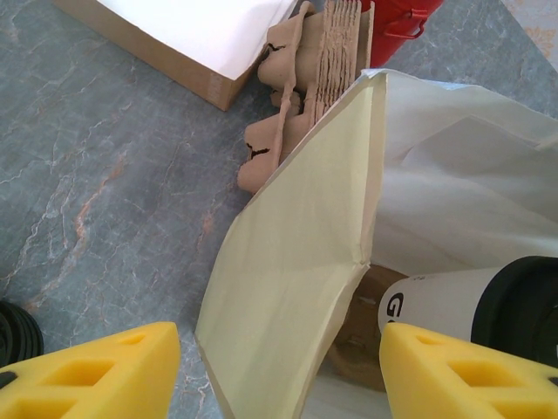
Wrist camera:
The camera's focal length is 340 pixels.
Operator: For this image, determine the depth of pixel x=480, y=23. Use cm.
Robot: 49.9 cm.
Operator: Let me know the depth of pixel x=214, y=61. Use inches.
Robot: 13.1 in.
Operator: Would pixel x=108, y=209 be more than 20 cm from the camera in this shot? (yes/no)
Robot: Yes.
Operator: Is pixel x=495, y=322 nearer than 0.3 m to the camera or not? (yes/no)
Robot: Yes.
